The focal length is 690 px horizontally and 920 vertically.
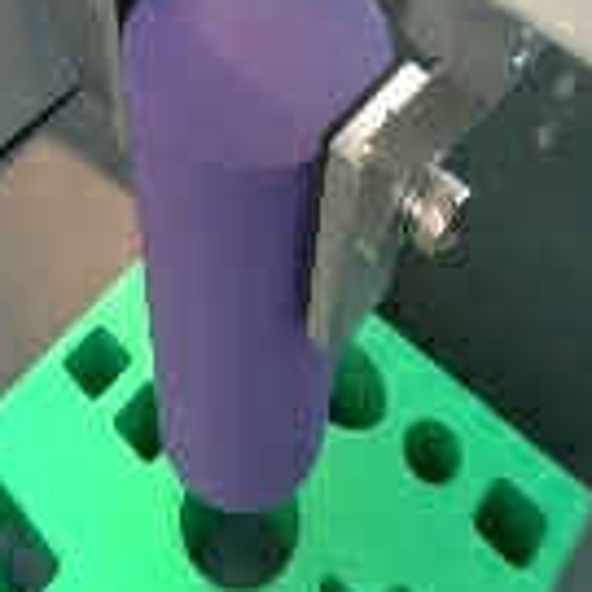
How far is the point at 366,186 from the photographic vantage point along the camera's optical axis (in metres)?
0.108

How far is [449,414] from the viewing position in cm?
33.1

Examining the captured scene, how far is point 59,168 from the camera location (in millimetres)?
469

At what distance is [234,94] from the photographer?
117 millimetres

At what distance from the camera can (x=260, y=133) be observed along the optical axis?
0.113 m

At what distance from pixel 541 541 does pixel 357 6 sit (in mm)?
233

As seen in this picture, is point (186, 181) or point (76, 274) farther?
point (76, 274)

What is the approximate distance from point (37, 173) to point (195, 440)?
351 mm

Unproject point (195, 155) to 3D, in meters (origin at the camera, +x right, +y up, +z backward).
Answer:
(-0.016, 0.017, -0.110)

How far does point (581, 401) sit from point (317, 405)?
0.235 metres

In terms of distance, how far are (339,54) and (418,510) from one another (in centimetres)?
21.3

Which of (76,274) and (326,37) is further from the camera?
(76,274)

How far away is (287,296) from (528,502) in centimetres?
21.9

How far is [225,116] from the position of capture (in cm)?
11.4

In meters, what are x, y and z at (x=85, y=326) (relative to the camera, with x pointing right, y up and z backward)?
(-0.108, -0.012, -0.342)

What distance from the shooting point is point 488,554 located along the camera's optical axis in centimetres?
29.8

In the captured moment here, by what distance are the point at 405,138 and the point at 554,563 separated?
9.25 inches

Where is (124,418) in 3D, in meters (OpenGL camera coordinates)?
(-0.083, -0.045, -0.325)

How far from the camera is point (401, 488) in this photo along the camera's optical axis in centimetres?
31.0

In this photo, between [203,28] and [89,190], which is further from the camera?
[89,190]

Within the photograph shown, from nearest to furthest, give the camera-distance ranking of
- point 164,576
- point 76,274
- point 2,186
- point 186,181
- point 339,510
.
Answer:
1. point 186,181
2. point 164,576
3. point 339,510
4. point 76,274
5. point 2,186

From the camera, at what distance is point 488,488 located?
0.318 m

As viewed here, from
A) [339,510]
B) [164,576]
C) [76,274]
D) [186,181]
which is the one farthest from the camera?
[76,274]
